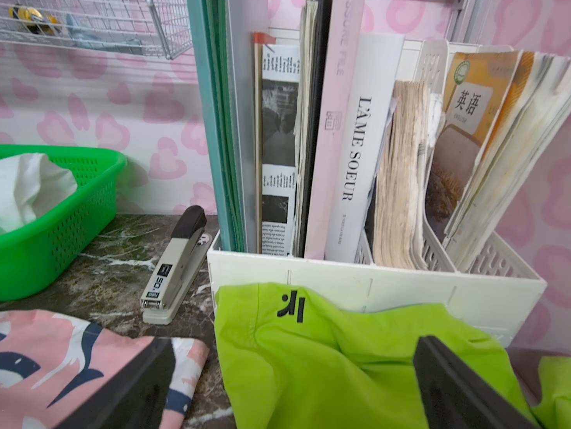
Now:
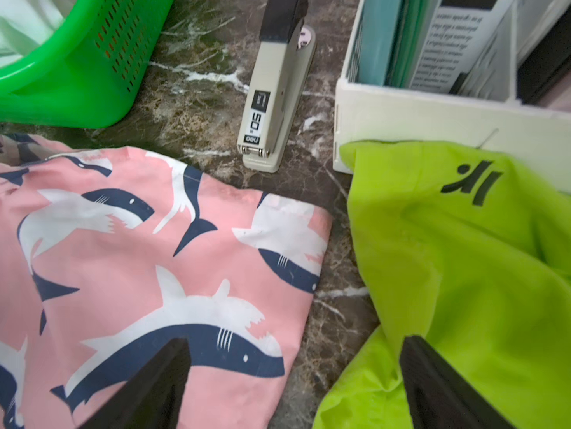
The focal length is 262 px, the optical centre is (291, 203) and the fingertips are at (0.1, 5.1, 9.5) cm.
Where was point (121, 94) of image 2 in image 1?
[47, 272]
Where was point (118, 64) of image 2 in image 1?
[56, 251]
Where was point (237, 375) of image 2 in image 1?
out of view
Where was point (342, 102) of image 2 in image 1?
[211, 261]
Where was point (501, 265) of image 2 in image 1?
[313, 356]
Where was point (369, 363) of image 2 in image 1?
out of view
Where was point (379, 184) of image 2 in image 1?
[231, 308]
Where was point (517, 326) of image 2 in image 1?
[326, 399]
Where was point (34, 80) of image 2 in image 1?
out of view
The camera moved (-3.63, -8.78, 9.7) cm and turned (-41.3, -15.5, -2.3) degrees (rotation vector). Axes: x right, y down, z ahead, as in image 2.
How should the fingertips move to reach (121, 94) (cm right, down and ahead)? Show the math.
Match in image 1: (47, 272)
Lens distortion: small, but non-square pixels can throw off triangulation
Depth ≈ 24.7 cm
Right of the camera ≈ -16.2 cm
Down from the camera ≈ -9.6 cm
Offset = (right, down, depth) - fingertips = (-16.2, -9.6, 24.7) - (0.1, 5.1, 9.5) = (-16.3, -14.7, 15.2) cm
Would the fingertips close on that exact spot? no
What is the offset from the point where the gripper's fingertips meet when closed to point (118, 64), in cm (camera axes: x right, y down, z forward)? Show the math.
Match in image 1: (56, 251)
Lens distortion: small, but non-square pixels can throw off triangulation
Depth ≈ 23.6 cm
Right of the camera ≈ -15.7 cm
Down from the camera ≈ -11.7 cm
Offset = (right, down, depth) - fingertips = (-15.7, -11.7, 23.6) - (0.1, 5.1, 9.5) = (-15.8, -16.8, 14.1) cm
Would the fingertips close on that exact spot? no
